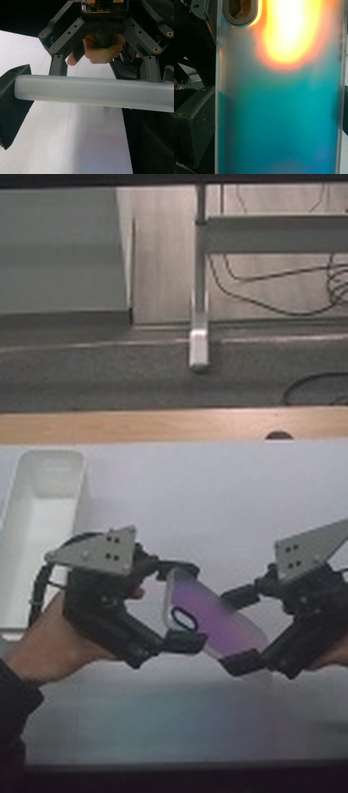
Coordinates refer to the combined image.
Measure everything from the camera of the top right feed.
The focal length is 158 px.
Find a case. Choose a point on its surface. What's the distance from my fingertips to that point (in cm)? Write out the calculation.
Where the fingertips would meet: pixel (275, 96), depth ≈ 11.2 cm
Case: pixel (280, 105), depth ≈ 7.8 cm
Ahead = object depth − fingertip depth = 7.8 − 11.2 = -3.4 cm
Right of the fingertips ≈ 0.0 cm
Down from the fingertips ≈ 0.3 cm
Total distance = √(ahead² + right² + down²) = √((-3.4)² + 0.0² + 0.3²) = 3.4 cm
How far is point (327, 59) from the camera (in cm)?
7.7
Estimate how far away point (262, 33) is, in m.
0.08
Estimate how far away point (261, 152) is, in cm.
8.0
